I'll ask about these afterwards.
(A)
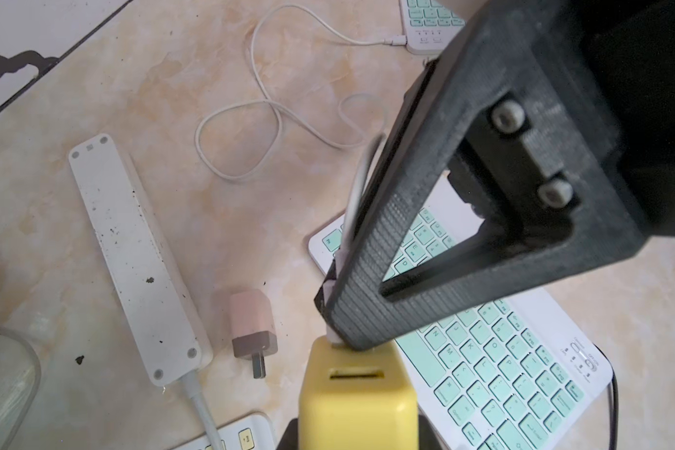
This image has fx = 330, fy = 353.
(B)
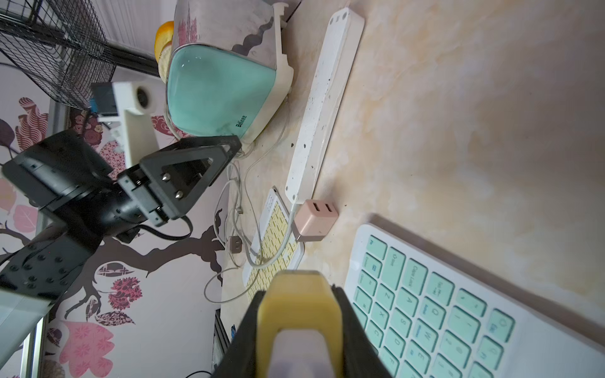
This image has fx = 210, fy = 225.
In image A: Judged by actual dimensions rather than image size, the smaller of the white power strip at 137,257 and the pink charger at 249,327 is the pink charger.
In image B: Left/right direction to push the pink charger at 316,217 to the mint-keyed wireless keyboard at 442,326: right.
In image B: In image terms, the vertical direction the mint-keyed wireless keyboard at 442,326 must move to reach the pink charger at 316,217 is up.
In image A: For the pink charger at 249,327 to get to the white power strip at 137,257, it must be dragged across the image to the left.
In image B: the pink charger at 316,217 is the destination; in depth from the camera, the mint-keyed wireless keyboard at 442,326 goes farther
